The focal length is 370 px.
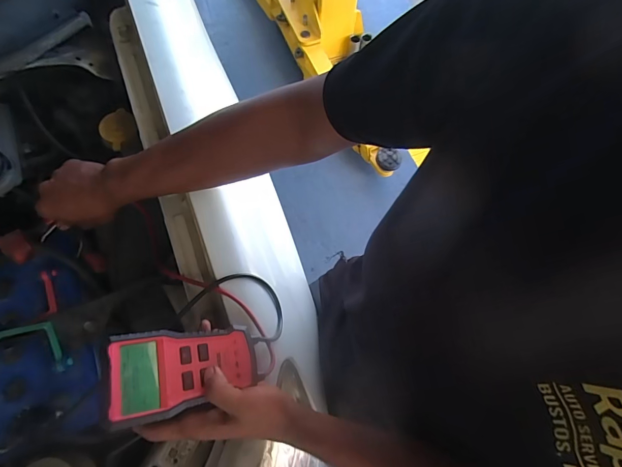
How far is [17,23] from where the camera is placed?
53.8 centimetres

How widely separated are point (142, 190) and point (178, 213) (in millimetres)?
62

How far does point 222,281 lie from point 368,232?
3.939 ft

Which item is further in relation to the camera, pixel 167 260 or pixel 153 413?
pixel 167 260

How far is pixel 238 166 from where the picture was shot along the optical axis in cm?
42.3

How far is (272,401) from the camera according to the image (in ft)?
1.212

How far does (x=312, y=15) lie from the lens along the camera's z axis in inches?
67.66

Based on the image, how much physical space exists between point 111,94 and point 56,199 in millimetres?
259

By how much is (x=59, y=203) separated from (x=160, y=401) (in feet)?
0.961

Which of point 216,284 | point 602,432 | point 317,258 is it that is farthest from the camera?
point 317,258

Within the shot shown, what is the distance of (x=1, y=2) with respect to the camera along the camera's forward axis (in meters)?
0.541

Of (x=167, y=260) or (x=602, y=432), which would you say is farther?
(x=167, y=260)

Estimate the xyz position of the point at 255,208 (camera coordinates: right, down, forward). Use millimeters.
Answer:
(-105, -47, 699)

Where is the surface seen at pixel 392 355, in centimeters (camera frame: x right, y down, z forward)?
(10.5, 15.8, 47.9)

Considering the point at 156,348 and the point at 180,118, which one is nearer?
the point at 156,348

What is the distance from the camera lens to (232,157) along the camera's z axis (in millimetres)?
414

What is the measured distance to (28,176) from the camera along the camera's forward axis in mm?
682

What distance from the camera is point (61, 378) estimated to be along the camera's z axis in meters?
0.487

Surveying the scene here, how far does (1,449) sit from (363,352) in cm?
46.5

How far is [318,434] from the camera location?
0.380m

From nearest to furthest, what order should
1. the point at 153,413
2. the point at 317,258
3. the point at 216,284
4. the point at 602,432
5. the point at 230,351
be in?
1. the point at 602,432
2. the point at 153,413
3. the point at 230,351
4. the point at 216,284
5. the point at 317,258

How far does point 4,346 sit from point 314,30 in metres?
1.706

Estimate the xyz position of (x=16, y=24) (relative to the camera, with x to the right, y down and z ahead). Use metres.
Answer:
(-0.428, -0.304, 0.537)
